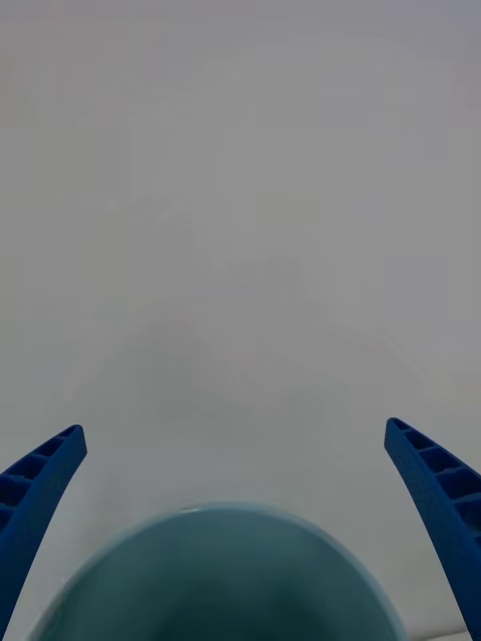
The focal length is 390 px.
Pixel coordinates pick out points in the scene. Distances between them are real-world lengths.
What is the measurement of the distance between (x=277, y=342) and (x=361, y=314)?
0.195 feet

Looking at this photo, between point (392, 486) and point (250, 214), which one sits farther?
point (392, 486)

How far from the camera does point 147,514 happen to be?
11.40 inches

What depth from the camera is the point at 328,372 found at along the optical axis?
0.898 feet

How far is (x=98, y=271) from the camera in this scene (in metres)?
0.240

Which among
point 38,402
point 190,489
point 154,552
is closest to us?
point 154,552

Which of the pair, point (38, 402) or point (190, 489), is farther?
point (190, 489)

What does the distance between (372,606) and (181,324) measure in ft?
0.598

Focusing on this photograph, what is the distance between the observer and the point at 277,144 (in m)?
0.230

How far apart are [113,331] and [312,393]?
0.141m

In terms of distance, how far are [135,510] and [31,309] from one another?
162mm

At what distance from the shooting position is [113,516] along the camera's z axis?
0.288 m

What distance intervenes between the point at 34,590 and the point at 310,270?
1.033 feet

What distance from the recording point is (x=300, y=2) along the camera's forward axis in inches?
8.53

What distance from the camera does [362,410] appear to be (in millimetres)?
286

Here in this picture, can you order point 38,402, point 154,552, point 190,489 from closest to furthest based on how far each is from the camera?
point 154,552, point 38,402, point 190,489

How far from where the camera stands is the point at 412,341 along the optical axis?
273mm

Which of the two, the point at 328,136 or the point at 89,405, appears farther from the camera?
the point at 89,405

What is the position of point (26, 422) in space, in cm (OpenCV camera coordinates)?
(-14.3, 6.7, 26.4)

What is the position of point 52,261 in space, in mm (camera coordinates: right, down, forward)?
(-113, -37, 237)

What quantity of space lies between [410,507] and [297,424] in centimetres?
13.1

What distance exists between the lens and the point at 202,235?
239 millimetres

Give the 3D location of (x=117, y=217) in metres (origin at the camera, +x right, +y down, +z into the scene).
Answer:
(-0.072, -0.062, 0.232)
